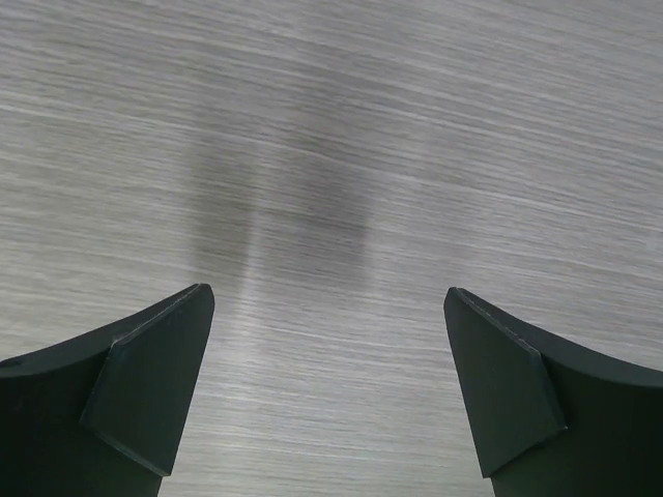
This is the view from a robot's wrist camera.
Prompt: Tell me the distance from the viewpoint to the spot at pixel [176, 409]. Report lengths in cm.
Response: approx. 11.8 cm

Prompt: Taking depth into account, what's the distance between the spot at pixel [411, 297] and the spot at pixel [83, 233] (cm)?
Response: approx. 17.9 cm

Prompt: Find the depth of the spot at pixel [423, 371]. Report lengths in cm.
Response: approx. 24.1 cm

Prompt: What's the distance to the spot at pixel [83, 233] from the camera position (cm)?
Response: approx. 20.5 cm

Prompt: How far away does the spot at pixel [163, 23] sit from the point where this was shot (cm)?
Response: approx. 19.6 cm

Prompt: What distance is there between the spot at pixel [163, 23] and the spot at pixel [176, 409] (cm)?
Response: approx. 17.9 cm

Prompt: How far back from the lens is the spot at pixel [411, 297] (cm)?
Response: approx. 23.3 cm

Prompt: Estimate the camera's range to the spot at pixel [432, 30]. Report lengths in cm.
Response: approx. 21.3 cm

